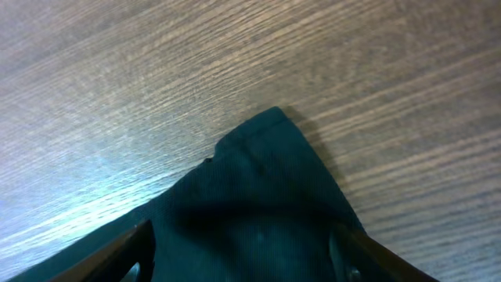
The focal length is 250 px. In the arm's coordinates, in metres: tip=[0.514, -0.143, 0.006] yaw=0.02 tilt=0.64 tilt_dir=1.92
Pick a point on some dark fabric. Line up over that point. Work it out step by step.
Dark fabric: at (240, 215)
Going straight down, the gripper lands at: (257, 226)
Gap right in the image ≈ -0.008 m
Gap up in the image ≈ 0.004 m
Image right, in the arm's axes = (cos(yaw), sin(yaw)) = (cos(0.02), sin(0.02)) = (1.000, 0.020)
Image up, in the arm's axes = (-sin(yaw), cos(yaw)) = (-0.020, 1.000)
Move = gap right · image right + gap up · image up = -0.008 · (1.000, 0.020) + 0.004 · (-0.020, 1.000) = (-0.008, 0.004) m
Goal = tip + move = (0.514, -0.143) + (-0.008, 0.004) = (0.506, -0.139) m
Length of the move = √((-0.008)² + 0.004²) = 0.009 m
Lined up before moving (within 0.02 m)? 0.009 < 0.02, so yes
